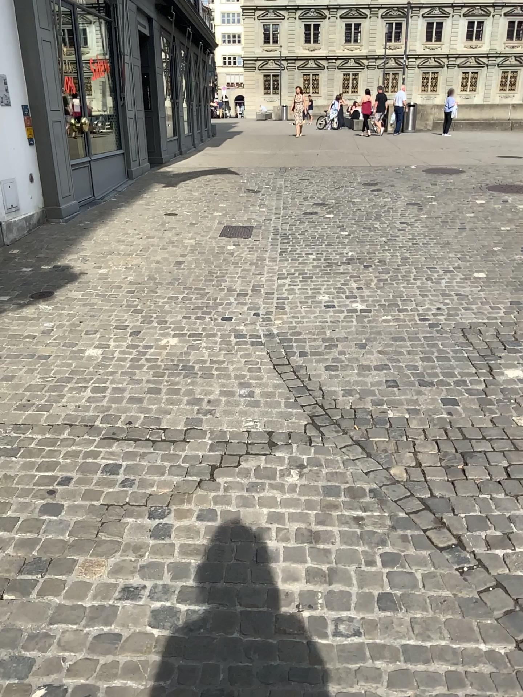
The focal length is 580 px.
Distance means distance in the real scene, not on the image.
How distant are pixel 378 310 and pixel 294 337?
837mm

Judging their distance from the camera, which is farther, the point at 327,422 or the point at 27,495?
the point at 327,422

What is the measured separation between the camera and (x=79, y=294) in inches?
188

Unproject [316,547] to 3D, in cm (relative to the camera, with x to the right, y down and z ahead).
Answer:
(21, 78, 218)

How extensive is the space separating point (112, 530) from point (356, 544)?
93 centimetres

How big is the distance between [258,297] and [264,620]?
3.13m

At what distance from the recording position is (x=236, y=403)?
10.4ft

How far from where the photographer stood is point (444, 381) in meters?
3.37

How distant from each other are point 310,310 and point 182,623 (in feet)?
9.56

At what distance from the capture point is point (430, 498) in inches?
96.0

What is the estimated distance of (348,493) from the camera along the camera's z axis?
8.14 feet

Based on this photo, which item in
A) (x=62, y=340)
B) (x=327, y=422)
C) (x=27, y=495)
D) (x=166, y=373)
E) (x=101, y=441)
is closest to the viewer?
(x=27, y=495)

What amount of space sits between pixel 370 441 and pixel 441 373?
873 millimetres

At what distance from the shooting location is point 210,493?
8.08 ft

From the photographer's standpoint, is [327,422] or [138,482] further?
[327,422]

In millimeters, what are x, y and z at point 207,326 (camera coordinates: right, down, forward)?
(-383, -101, 4160)

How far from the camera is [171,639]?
1779 millimetres

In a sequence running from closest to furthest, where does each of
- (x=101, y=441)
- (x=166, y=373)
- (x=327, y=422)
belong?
(x=101, y=441), (x=327, y=422), (x=166, y=373)

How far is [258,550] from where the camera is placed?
216 centimetres

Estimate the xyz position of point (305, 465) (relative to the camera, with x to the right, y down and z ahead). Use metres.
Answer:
(0.21, 0.57, 2.66)

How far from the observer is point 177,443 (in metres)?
2.80

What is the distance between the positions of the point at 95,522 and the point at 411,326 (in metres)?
2.67
